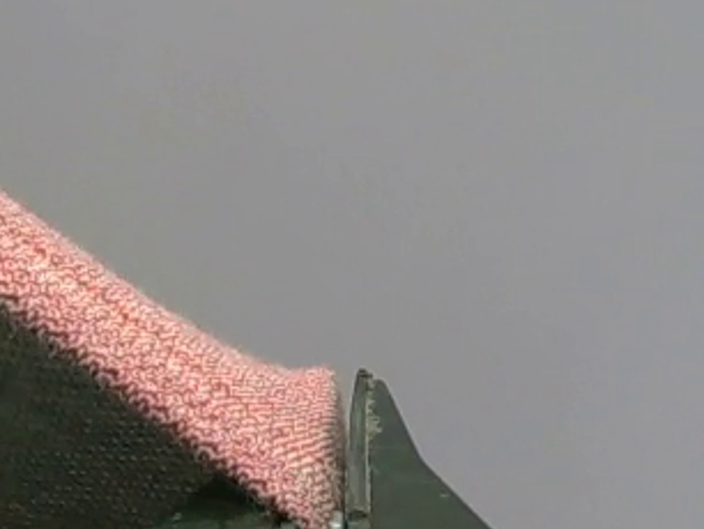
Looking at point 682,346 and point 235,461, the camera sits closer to point 235,461.
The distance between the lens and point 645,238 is 64 cm.
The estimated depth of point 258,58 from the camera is 63 cm.
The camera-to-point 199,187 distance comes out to 64 cm.
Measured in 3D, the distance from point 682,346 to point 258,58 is 36 cm.
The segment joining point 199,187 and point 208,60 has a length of 9 cm.
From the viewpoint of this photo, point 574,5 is 61 cm away.
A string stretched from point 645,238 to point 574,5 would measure 17 cm.
